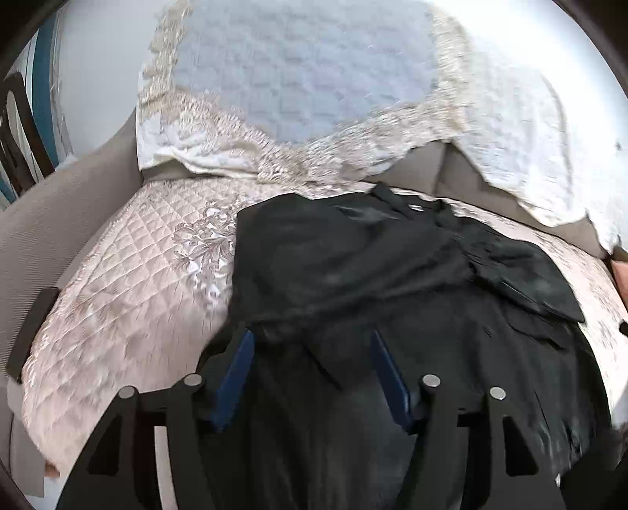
Query: How far away from the viewer does the spot at pixel x=302, y=264 sit? (in centimeters)
Result: 26.1 cm
Query: How far away does the spot at pixel x=273, y=130 sit from the point where this was shot? (in centimeters)
Result: 39.9 cm
Query: How far does the spot at pixel x=348, y=172 lie from the point of view of this shot? (in centimeters)
Result: 44.6 cm
Query: How long would a straight line from the spot at pixel x=273, y=130 to the spot at pixel x=266, y=119 be? (in centimeters)
Result: 2.7 cm
Query: What distance separates the spot at pixel x=277, y=159 from the camera? (in centimeters)
Result: 42.2 cm
